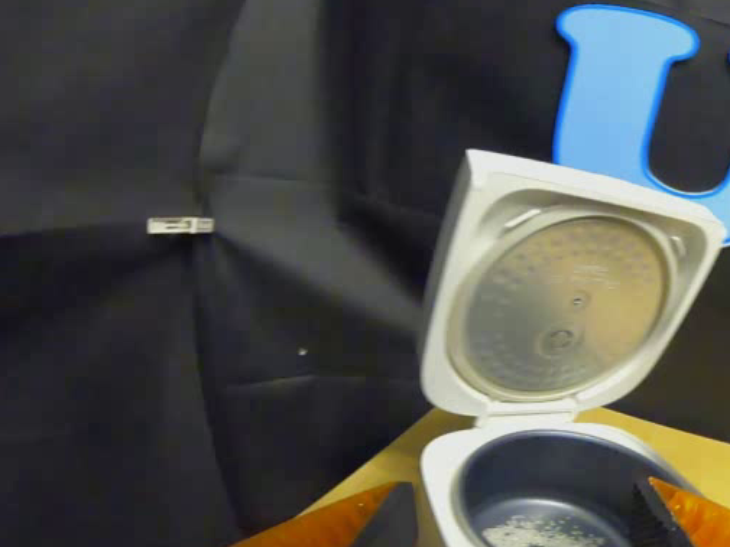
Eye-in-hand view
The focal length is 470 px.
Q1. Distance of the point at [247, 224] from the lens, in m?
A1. ~0.696 m

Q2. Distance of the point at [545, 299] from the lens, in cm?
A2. ~33.3 cm

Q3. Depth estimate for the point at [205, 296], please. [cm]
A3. ~69.5 cm

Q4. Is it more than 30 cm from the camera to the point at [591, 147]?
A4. yes

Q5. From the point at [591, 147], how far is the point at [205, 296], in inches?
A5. ~23.3 in

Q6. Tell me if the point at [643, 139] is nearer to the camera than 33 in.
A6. yes

